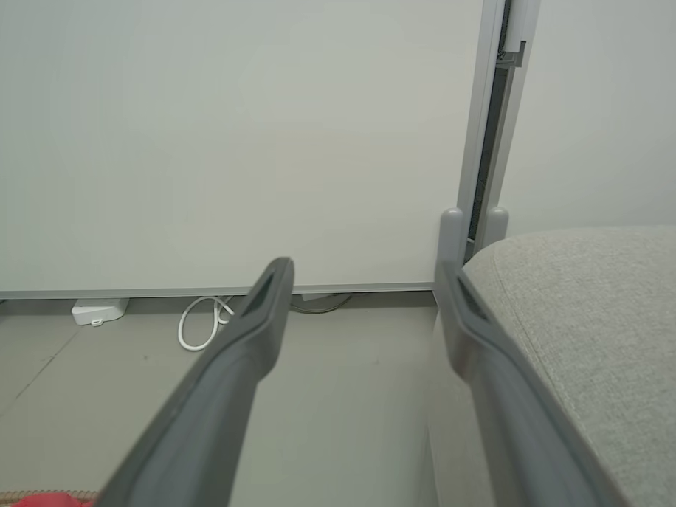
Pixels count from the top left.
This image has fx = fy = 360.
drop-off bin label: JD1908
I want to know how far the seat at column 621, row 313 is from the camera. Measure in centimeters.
22.2 cm
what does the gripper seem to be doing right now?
it's open and empty, so no clear task is going on yet, though it may be moving around or about to pick something up.
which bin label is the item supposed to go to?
it should go to the bin labelled JD1908.
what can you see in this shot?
there are two grey gripper fingers, big white panels, a grey floor, a white cord, a small white box-like thing, a light grey padded piece of furniture and a bit of something red at the bottom left.
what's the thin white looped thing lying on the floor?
it looks like a white cable or cord.
